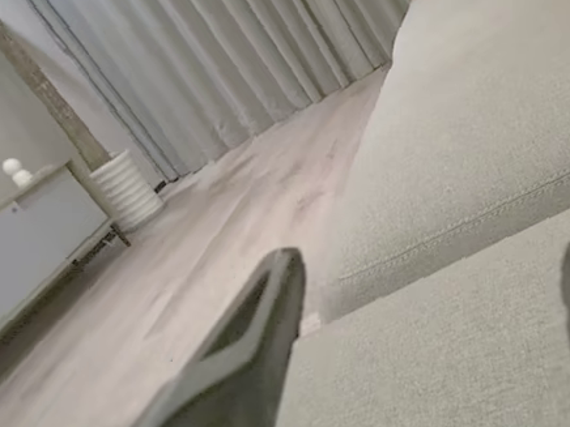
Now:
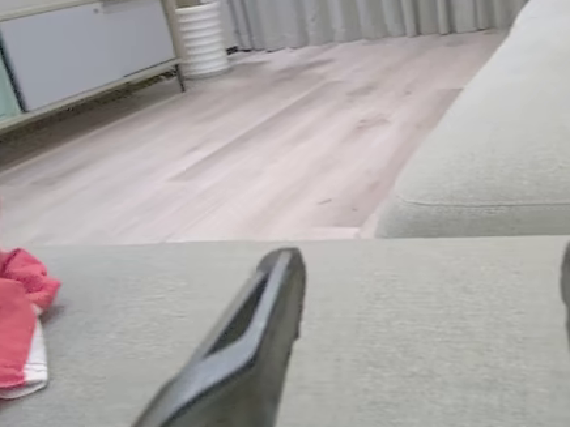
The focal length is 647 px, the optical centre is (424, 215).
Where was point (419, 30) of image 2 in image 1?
[322, 93]
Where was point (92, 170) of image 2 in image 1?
[70, 359]
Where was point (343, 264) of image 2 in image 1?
hidden
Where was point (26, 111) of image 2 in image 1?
out of view
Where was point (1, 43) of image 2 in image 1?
out of view
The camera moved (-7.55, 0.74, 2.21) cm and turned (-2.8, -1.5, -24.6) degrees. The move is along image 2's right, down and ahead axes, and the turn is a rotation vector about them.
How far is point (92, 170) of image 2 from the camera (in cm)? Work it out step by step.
Match in image 1: (70, 359)
Lens distortion: small
With the camera's turn undone = (70, 359) rotated by (2.8, 1.5, 24.6) degrees = (72, 172)
Shift in x = 72 − 92 = -20 px
Pixels from centre = 72 − 424 = -352 px
Depth = (focal length × move right − pixels from centre × move ahead) / shift = (647 × (-7.55) − (-352) × 2.21) / (-20) = (-4884.85 − (-777.92)) / (-20) = -4106.93 / (-20) = 205.3 cm
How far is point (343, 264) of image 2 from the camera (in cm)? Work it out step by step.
Match in image 1: hidden, so can't triangulate
Depth ≈ 44.0 cm
